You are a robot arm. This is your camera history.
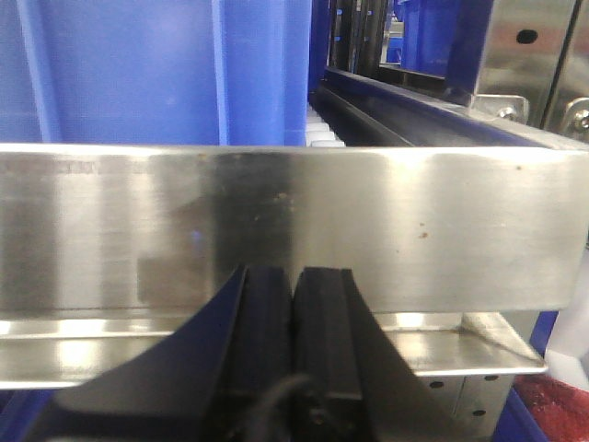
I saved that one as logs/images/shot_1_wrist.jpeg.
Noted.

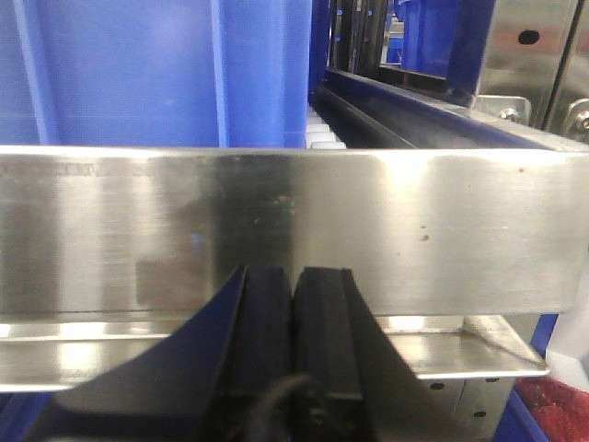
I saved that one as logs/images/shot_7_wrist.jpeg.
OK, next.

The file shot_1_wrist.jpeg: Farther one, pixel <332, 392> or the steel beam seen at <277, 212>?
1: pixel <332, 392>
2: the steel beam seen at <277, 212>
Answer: 2
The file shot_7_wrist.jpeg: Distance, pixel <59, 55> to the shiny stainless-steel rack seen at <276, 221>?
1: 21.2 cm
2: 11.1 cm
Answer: 2
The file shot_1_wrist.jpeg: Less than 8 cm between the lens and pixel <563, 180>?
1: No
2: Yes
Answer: 1
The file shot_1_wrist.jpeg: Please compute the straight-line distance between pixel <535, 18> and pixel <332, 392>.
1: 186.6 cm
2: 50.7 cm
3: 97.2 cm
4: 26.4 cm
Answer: 4
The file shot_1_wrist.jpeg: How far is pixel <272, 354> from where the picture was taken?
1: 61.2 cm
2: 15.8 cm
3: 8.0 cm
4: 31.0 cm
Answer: 3
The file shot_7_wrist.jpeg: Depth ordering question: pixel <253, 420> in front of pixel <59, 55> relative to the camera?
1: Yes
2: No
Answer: 1
